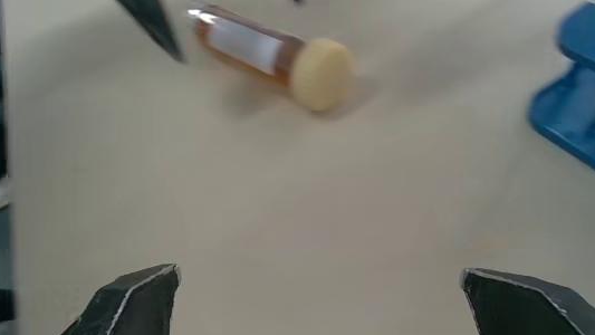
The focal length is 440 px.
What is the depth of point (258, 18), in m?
0.277
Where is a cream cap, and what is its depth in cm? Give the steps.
Position in the image: (322, 74)
Edge pixels: (311, 108), (333, 41)
Span in the image = √((333 − 311)² + (108 − 41)²) = 71 px
True span ≈ 3.4 cm
Depth = focal length × true span ÷ span in the image = 440 × 3.4 ÷ 71 = 21.1 cm
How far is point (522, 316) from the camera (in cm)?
7.9
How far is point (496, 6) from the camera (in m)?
0.252
